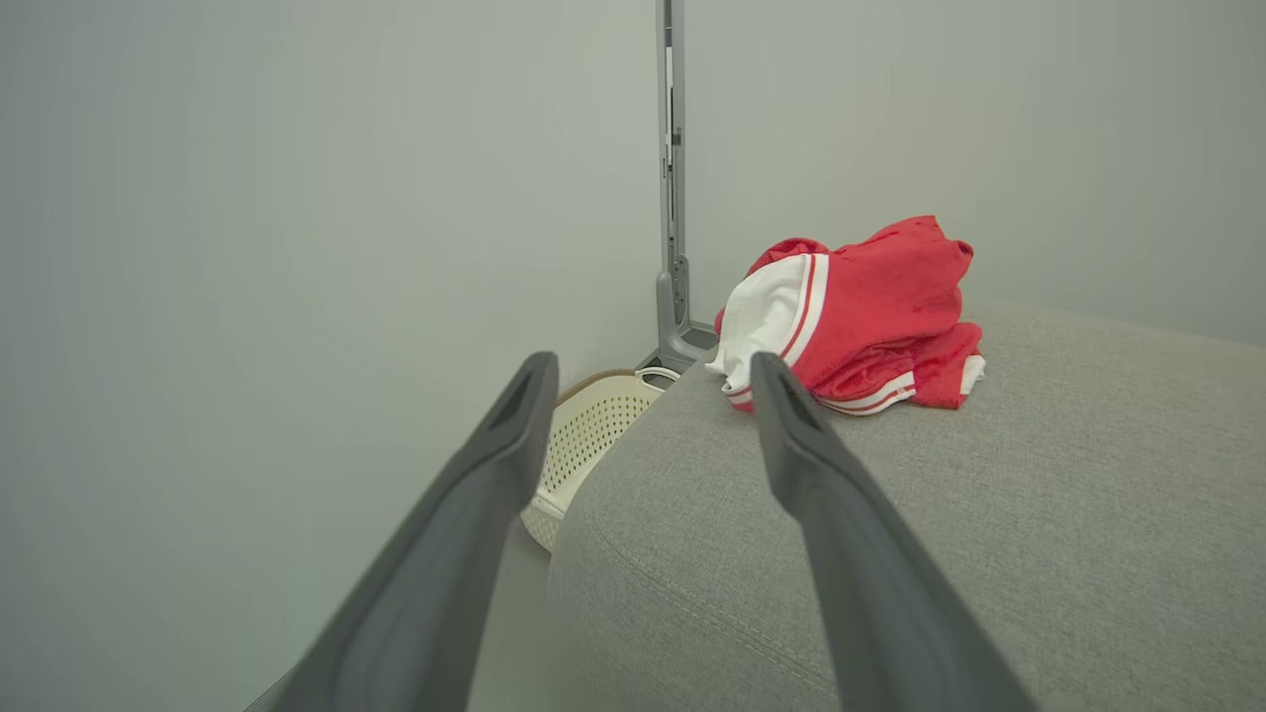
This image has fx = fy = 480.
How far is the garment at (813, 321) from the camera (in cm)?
36.2
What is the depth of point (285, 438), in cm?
45.2
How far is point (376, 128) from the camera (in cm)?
45.2
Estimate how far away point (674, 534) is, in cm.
30.1
